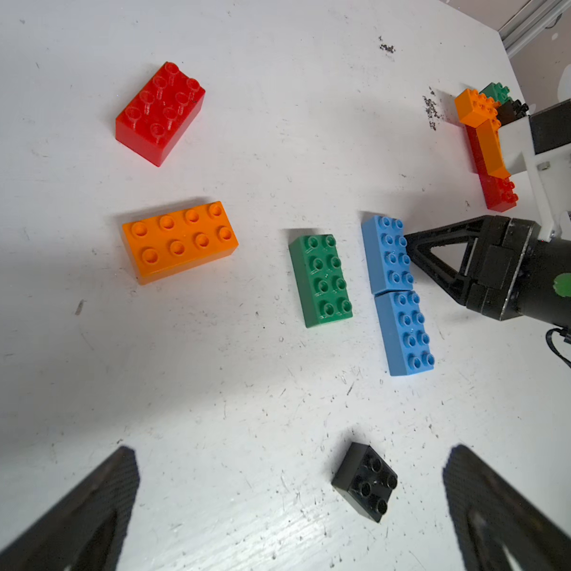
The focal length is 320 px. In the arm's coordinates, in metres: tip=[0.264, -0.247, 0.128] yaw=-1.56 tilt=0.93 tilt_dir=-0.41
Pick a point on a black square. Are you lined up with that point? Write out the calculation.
Black square: at (365, 481)
Where the gripper would land if lowered vertically: (198, 433)
Error right in the image: about 0.103 m
Error up in the image: about -0.029 m
Image right, in the arm's axes = (cos(yaw), sin(yaw)) = (cos(-1.56), sin(-1.56)) = (0.011, -1.000)
Image up, in the arm's axes = (-sin(yaw), cos(yaw)) = (1.000, 0.011)
Move = error right * image right + error up * image up = 0.103 * (0.011, -1.000) + (-0.029) * (1.000, 0.011) = (-0.028, -0.103) m
Goal = tip + move = (0.264, -0.247) + (-0.028, -0.103) = (0.236, -0.350) m
Length of the move = sqrt((-0.028)^2 + (-0.103)^2) = 0.107 m
Lined up (within 0.02 m)? 0.107 >= 0.02, so no
